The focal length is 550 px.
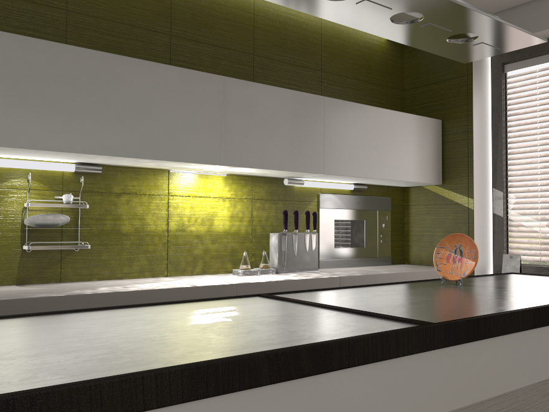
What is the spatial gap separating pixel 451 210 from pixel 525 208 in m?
0.44

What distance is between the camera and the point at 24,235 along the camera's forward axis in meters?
2.38

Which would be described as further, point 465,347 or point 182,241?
point 182,241

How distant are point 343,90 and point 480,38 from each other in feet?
5.75

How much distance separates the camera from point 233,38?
10.1 feet

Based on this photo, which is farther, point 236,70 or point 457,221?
point 457,221

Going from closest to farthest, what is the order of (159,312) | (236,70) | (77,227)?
1. (159,312)
2. (77,227)
3. (236,70)

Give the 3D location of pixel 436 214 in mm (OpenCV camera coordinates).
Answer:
(1090, 60, 3681)

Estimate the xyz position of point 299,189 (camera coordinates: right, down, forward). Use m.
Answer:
(0.15, -0.10, 3.33)

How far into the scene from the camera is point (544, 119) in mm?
3320

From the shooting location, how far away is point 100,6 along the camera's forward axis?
2613 mm

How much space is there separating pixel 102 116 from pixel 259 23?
4.27ft

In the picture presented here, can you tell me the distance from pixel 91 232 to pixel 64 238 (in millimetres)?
126

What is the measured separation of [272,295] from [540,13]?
2547mm

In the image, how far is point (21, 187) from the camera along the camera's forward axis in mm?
2383

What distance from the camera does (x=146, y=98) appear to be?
238 centimetres

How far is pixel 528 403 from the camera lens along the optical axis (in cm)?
179

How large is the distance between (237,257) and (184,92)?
0.99m

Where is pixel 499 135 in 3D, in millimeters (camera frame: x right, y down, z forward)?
(1440, -454, 3505)

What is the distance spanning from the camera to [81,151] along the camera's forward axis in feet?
7.25

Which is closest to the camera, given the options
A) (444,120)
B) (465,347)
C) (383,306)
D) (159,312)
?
(465,347)

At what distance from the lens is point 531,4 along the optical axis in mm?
3197

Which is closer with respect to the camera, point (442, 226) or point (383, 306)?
point (383, 306)
